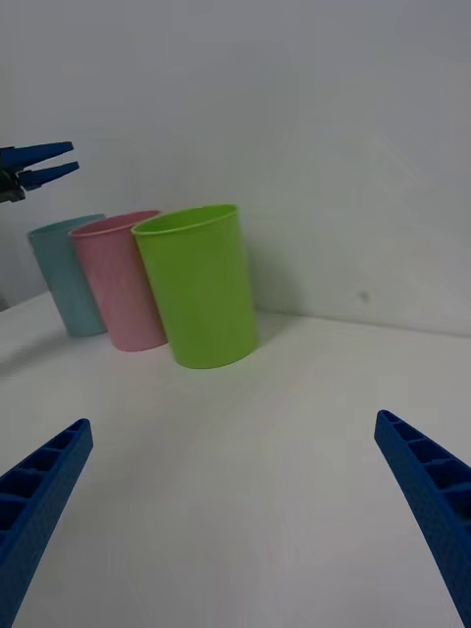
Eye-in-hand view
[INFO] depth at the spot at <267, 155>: 0.58 m
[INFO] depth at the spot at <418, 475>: 0.11 m
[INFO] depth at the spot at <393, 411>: 0.41 m
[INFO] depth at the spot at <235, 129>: 0.59 m
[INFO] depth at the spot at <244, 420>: 0.45 m
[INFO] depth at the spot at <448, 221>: 0.47 m
